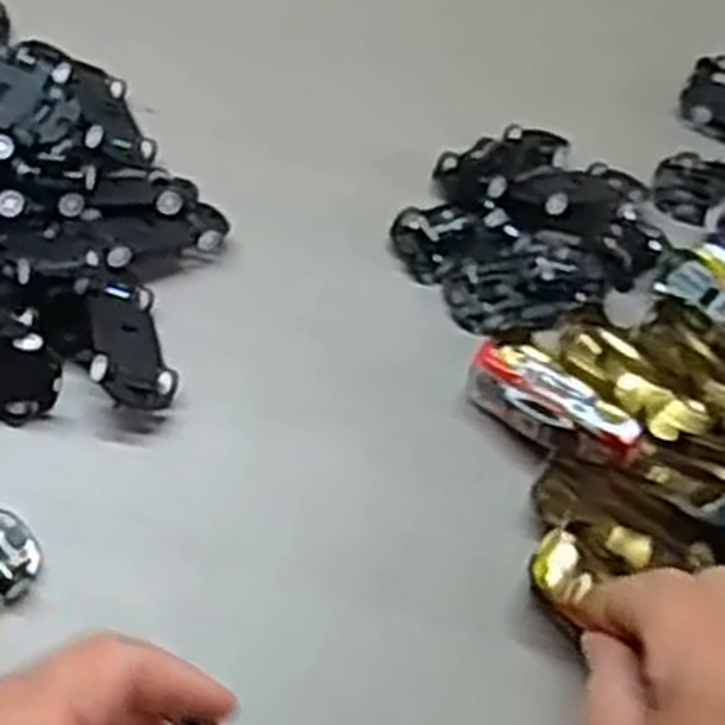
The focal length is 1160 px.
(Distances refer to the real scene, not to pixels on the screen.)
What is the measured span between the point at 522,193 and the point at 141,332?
0.590ft

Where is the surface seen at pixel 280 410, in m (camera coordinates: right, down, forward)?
(-0.031, 0.018, 0.431)

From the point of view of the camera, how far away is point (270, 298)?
0.456 meters

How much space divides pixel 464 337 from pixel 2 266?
18.0cm

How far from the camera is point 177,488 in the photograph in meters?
0.402

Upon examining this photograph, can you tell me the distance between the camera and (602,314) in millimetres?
470

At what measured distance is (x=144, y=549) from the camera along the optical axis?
0.386 m

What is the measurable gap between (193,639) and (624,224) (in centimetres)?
25.2

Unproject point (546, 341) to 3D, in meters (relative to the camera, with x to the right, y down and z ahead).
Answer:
(0.069, -0.008, 0.463)

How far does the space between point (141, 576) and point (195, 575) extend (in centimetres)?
1.8

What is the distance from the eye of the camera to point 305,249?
47.4cm

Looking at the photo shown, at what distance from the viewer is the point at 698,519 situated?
41.8 cm

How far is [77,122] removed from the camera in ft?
1.481

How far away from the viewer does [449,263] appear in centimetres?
47.9

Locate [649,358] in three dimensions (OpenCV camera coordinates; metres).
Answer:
(0.109, -0.002, 0.471)

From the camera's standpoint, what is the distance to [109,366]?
0.393 m

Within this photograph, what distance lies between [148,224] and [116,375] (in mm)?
75
